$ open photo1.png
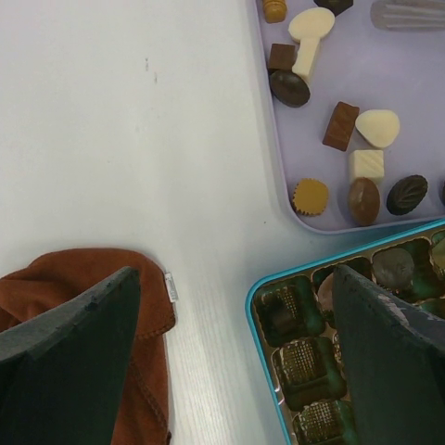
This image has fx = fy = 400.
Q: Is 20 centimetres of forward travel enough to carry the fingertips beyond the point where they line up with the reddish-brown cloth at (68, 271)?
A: yes
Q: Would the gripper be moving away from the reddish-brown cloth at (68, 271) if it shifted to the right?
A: yes
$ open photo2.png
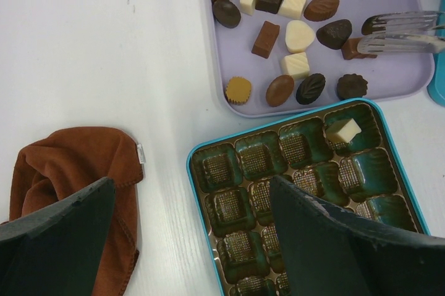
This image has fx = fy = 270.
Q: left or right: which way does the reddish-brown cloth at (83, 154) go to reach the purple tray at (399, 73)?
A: right
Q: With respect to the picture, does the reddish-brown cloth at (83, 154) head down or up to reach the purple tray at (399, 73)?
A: up
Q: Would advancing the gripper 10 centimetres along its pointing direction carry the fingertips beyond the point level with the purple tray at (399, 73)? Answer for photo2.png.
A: no
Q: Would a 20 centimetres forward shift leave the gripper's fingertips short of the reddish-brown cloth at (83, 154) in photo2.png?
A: no
